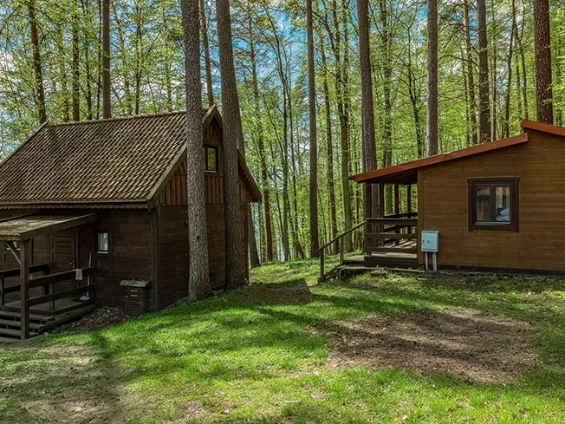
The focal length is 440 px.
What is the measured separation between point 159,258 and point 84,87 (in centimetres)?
1177

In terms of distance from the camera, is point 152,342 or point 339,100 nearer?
point 152,342

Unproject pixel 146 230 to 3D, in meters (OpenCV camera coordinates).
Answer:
(-3.66, 0.49, 11.73)

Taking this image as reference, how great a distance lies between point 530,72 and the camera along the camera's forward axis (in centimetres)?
2341

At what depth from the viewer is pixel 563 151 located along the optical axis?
1039cm

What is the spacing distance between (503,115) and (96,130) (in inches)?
724

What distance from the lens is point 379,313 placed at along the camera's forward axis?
8390 millimetres

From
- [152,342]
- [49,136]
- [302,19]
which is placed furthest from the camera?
[302,19]

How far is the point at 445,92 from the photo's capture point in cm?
2160

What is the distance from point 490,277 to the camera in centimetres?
1083

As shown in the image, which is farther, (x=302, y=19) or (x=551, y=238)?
(x=302, y=19)

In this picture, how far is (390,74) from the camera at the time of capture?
2167 centimetres

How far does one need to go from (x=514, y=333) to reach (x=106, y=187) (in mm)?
10160

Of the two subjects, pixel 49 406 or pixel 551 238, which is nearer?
pixel 49 406

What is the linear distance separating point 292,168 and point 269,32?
341 inches

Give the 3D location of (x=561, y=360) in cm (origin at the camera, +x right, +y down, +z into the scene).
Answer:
(343, 183, 559)

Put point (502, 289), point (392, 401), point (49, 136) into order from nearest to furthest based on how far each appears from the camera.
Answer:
point (392, 401) → point (502, 289) → point (49, 136)

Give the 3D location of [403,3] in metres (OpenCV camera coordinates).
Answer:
(5.53, -9.55, 20.54)

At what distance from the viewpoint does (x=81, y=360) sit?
7.14 metres

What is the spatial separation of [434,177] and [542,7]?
5195 mm

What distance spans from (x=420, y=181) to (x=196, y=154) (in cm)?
585

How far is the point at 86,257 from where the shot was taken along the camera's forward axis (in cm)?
1246

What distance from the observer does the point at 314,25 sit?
68.8 ft
